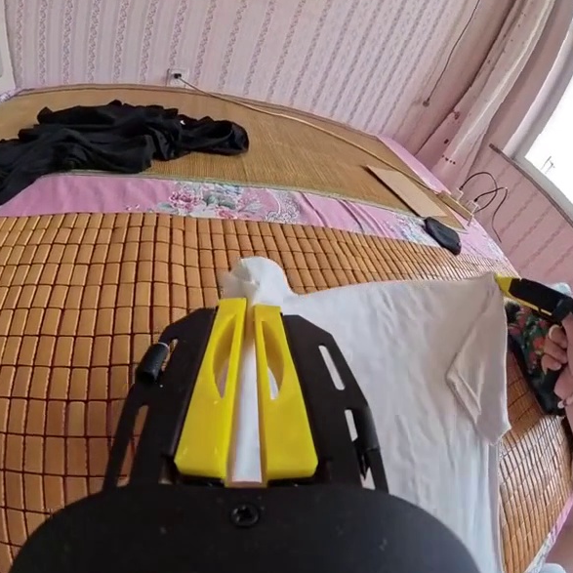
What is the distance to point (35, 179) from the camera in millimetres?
437

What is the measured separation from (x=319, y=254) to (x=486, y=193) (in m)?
1.773

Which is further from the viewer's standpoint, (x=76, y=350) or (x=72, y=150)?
(x=72, y=150)

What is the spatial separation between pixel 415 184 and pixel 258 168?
87.1cm

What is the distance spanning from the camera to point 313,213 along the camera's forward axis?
2.295 feet

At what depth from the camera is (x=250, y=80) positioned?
1.258m

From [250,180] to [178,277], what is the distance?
40.9 centimetres

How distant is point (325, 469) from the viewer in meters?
0.060

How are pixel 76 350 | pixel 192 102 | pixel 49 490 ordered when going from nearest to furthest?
pixel 49 490 → pixel 76 350 → pixel 192 102

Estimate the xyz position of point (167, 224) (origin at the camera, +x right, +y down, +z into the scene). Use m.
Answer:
(-0.225, -0.122, 0.488)

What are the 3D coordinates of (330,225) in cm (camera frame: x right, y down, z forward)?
(11.2, -15.5, 68.7)

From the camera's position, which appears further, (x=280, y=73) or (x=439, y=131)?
(x=439, y=131)

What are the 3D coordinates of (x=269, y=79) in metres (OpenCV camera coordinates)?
(-0.062, -1.144, 1.283)

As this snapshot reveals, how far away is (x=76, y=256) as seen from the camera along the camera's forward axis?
378 mm

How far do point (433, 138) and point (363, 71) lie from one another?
779 millimetres

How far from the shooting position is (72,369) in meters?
0.273

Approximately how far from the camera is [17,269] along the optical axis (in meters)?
0.315

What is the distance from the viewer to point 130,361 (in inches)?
12.23

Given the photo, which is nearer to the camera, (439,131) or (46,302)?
(46,302)

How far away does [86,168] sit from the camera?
0.521 metres

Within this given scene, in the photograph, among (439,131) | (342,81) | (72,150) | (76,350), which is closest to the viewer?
(76,350)

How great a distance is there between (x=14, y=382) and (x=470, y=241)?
1443 millimetres

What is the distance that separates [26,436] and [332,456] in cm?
36.3
